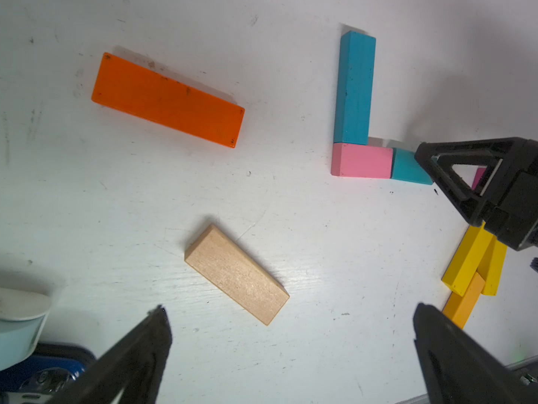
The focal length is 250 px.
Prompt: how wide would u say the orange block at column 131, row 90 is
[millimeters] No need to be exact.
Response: about 29 mm

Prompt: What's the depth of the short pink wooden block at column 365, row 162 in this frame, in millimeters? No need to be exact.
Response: about 233 mm

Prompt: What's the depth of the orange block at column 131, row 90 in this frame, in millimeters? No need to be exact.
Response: about 158 mm

